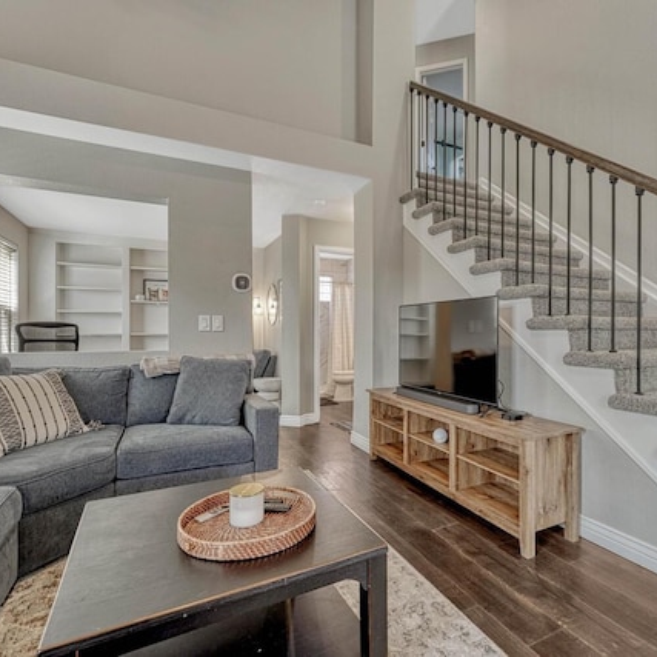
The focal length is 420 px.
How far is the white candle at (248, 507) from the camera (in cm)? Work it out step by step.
Edge pixels: (246, 482), (246, 528)
Actual size ≈ 13.8 cm
Apparent size = 528 − 482 = 46 px
Distance from the camera = focal length × actual size ÷ apparent size = 420 × 13.8 ÷ 46 = 126.0 cm
